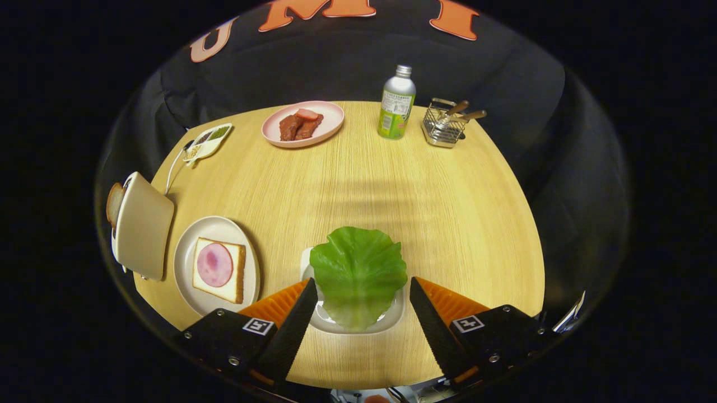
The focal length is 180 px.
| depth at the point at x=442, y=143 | 15.1 in |
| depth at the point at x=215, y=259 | 8.3 in |
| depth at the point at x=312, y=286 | 5.3 in |
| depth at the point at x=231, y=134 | 16.2 in |
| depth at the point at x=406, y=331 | 7.9 in |
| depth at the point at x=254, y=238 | 10.3 in |
